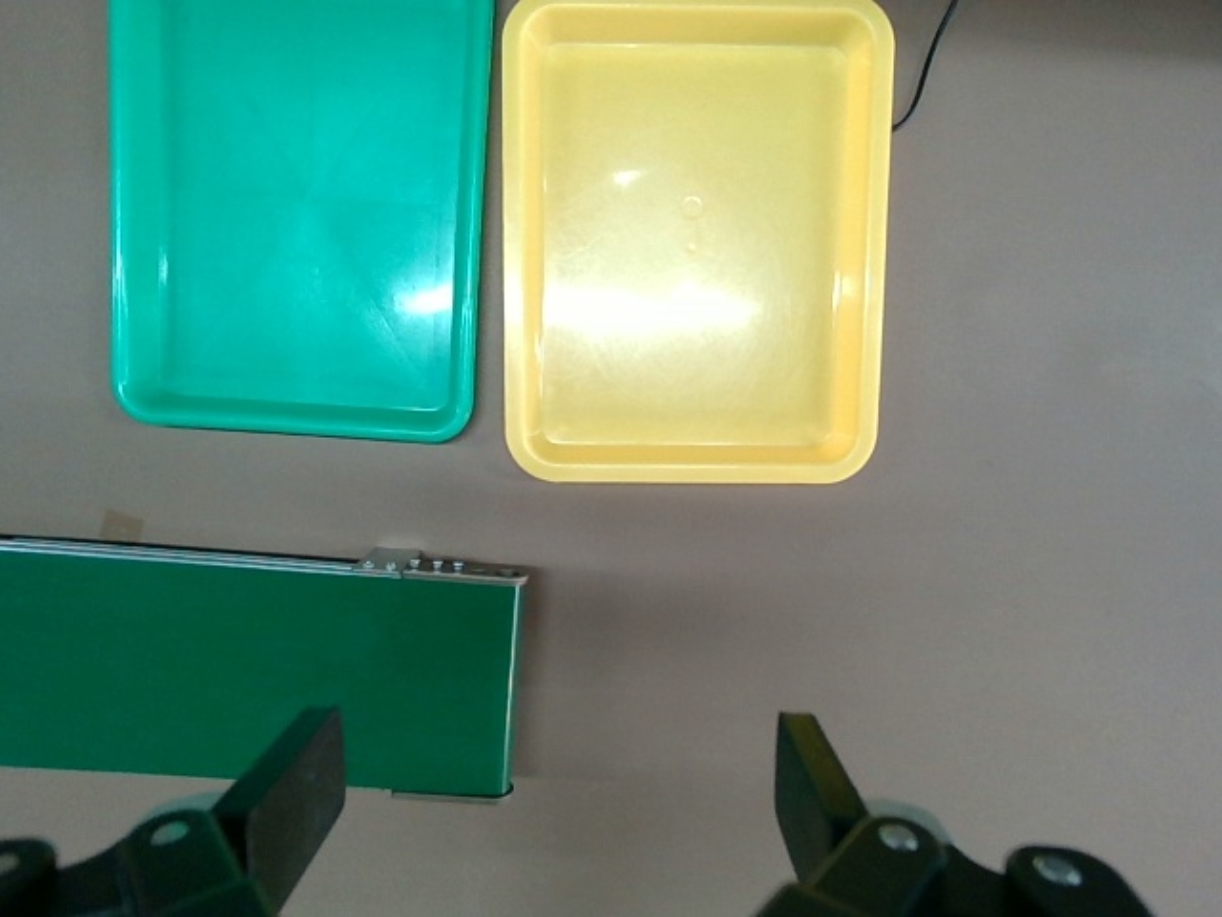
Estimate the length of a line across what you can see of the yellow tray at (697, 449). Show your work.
Physical size ≈ 26.3 cm
Opposite edges: (505, 242), (884, 242)
Apparent size = 884 − 505 = 379 px
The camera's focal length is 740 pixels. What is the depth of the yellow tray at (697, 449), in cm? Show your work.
Depth = focal length × physical size / apparent size = 740 × 26.3 / 379 = 51.4 cm
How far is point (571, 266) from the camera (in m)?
0.536
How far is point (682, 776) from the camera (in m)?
0.580
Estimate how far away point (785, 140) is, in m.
0.529
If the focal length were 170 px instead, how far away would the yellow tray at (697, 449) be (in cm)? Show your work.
Depth = focal length × physical size / apparent size = 170 × 26.3 / 379 = 11.8 cm
